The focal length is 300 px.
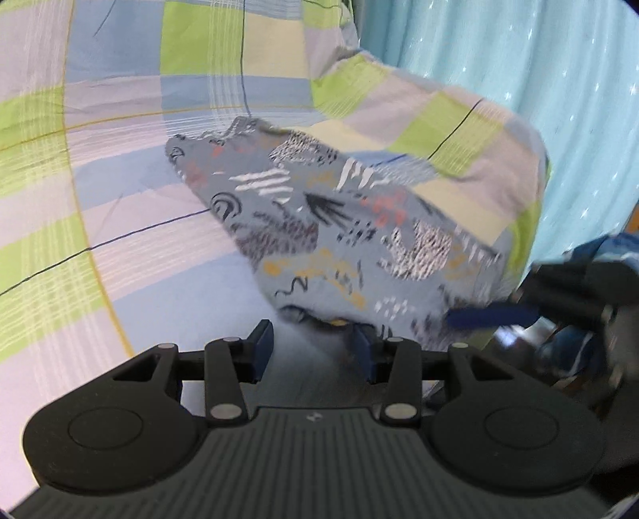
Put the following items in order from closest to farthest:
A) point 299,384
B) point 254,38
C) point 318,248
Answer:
point 299,384, point 318,248, point 254,38

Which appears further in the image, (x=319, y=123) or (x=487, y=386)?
(x=319, y=123)

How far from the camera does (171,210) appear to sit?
0.260 m

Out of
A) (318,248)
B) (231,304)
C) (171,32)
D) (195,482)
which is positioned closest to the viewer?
(195,482)

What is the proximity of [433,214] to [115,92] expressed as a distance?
0.482 metres

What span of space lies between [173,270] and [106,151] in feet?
0.971

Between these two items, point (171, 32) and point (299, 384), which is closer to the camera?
point (299, 384)

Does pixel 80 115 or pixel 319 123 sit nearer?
pixel 80 115

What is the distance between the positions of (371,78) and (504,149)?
0.318 meters

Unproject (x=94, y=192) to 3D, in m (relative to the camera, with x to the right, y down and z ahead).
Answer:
(-0.246, -0.071, 0.265)

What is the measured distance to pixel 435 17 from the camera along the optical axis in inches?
20.84

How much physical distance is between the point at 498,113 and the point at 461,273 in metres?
0.374

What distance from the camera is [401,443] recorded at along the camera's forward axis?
0.164ft

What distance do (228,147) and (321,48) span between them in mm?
427

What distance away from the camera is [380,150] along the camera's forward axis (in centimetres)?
49.8

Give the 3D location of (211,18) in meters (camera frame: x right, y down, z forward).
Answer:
(-0.183, -0.429, 0.386)

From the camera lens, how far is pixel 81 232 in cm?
21.3

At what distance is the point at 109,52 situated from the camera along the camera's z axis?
11.24 inches

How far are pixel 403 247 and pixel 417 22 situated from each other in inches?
27.86

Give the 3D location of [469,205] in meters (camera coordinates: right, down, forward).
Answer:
(0.247, -0.079, 0.419)

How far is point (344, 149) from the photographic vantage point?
0.478 metres

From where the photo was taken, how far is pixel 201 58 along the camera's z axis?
0.416 meters

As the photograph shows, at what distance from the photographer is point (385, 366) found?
90 mm
